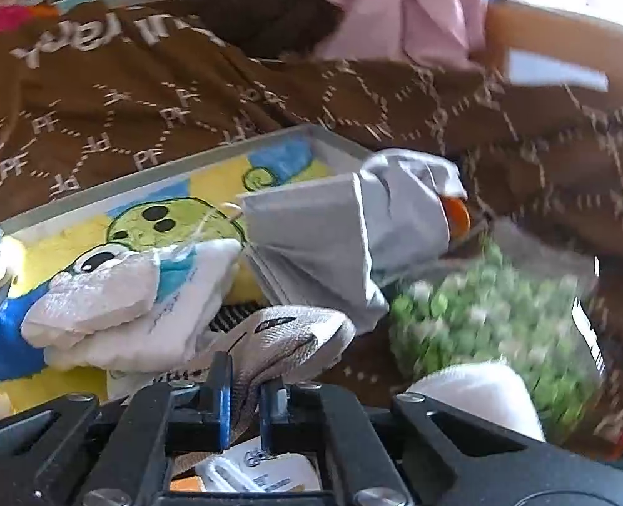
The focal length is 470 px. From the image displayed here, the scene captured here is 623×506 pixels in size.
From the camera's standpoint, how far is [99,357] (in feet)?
0.768

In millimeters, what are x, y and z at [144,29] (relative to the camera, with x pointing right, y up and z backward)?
(-225, 318, -574)

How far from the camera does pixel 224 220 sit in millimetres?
418

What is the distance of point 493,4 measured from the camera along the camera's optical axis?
1.697 feet

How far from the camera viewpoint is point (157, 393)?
93 millimetres

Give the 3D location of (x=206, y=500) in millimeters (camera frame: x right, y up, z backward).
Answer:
(-14, -36, -60)

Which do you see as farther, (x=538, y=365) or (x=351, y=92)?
(x=351, y=92)

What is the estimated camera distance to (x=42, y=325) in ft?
0.791

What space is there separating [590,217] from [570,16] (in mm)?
282

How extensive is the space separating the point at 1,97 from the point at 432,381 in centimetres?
55.9

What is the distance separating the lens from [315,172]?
1.580 ft

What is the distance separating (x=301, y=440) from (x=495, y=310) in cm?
20.0

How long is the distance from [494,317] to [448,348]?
1.52 inches

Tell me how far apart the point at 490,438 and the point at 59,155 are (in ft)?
1.677

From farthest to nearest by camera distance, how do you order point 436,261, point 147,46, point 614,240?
point 147,46
point 614,240
point 436,261

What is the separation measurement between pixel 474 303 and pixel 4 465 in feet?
0.838

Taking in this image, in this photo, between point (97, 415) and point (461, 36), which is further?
point (461, 36)

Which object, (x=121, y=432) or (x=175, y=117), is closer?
(x=121, y=432)

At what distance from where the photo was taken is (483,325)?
10.10 inches

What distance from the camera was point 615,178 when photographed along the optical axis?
34.0 centimetres

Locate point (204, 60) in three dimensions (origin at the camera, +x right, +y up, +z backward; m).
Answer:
(-0.135, 0.255, -0.569)

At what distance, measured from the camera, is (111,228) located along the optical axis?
0.406m

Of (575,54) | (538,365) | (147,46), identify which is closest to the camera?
(538,365)
